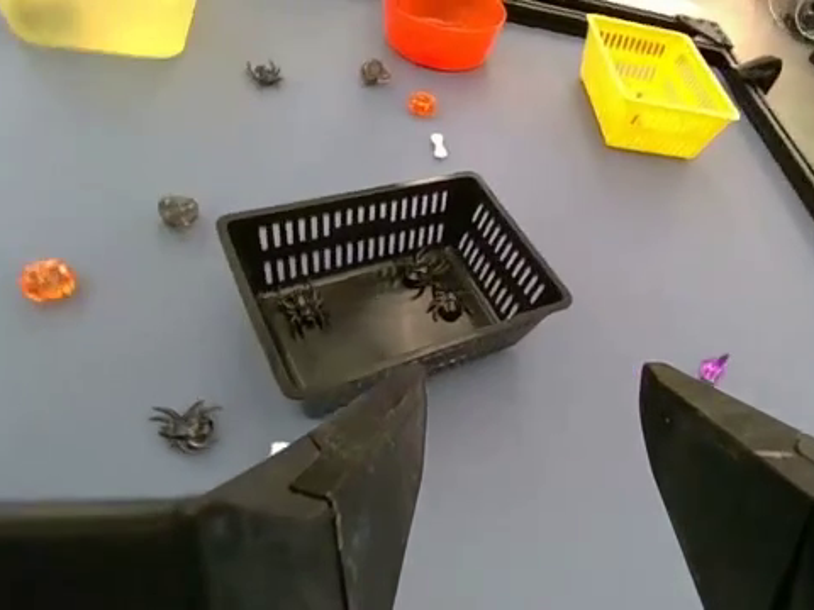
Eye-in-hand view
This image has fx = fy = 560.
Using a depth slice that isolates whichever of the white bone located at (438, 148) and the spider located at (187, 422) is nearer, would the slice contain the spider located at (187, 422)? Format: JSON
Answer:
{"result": "yes"}
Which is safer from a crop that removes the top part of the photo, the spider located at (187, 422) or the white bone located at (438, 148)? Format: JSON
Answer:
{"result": "the spider"}
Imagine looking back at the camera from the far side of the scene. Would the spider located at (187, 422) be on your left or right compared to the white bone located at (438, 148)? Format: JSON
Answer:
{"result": "right"}
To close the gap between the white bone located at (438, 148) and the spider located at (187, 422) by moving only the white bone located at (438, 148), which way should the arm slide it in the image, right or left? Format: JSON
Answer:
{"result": "left"}
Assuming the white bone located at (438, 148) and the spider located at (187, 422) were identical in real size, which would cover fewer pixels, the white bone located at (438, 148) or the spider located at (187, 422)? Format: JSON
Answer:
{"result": "the white bone"}
